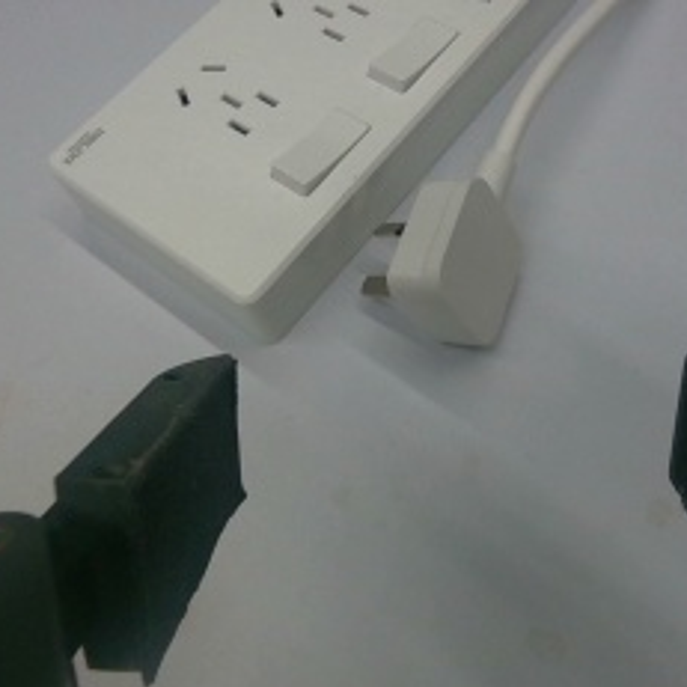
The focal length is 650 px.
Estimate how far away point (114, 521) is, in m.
0.067
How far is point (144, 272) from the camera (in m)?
0.200
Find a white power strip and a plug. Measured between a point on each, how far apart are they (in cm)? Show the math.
White power strip: at (260, 150), depth ≈ 18.4 cm
Plug: at (447, 284), depth ≈ 15.4 cm
Offset in the image plane ≈ 6.6 cm
Depth offset = 18.4 - 15.4 = 3.0 cm
Straight-line distance = √(offset in the image plane² + depth offset²) = √(6.6² + 3.0²) = 7.2 cm
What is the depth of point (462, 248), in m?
0.157
